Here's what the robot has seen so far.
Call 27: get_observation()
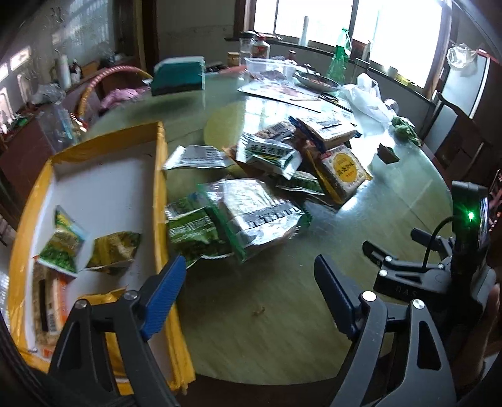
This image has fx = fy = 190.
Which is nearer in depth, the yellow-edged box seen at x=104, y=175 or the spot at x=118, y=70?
the yellow-edged box seen at x=104, y=175

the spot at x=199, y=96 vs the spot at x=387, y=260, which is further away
the spot at x=199, y=96

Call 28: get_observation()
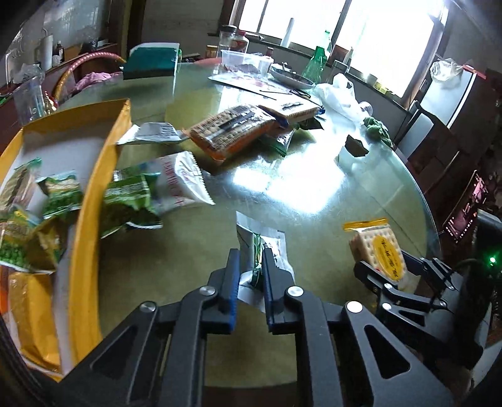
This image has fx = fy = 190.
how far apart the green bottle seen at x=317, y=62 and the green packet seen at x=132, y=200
90 centimeters

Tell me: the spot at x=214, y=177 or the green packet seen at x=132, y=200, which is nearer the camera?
the green packet seen at x=132, y=200

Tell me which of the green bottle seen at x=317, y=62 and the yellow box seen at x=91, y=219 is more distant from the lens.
the green bottle

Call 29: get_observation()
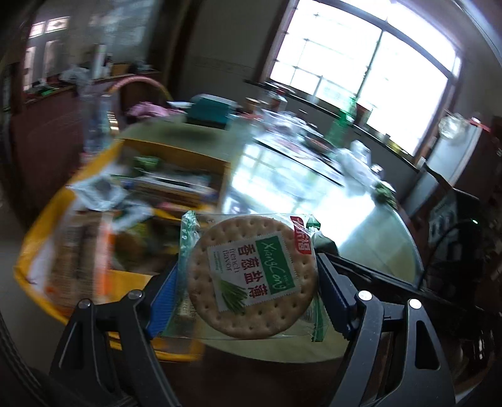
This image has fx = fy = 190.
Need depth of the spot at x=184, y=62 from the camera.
137 centimeters

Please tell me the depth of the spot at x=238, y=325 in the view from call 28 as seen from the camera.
14 centimeters

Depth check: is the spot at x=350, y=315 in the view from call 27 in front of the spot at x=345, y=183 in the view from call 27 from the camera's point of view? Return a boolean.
true

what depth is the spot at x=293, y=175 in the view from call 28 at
28 centimeters

